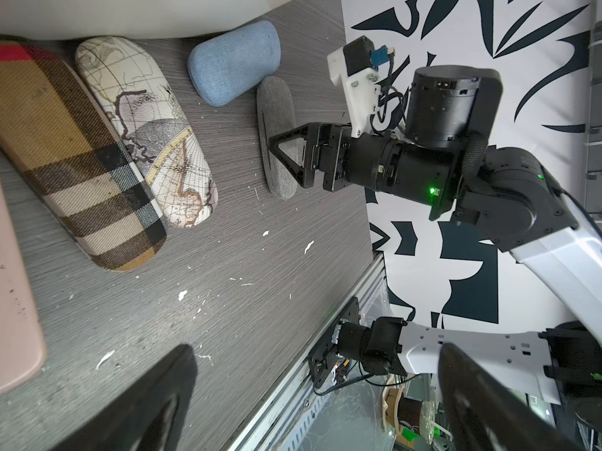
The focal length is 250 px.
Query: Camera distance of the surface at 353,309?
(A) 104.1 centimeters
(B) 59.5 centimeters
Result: B
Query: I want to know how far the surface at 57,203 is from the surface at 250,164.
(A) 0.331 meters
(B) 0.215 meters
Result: B
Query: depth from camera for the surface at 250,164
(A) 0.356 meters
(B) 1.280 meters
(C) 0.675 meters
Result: A
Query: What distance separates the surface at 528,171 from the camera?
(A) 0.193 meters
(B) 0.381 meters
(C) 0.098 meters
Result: A
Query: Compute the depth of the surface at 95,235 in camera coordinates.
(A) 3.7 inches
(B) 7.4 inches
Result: B
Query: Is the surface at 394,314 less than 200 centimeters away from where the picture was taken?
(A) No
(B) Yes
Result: B
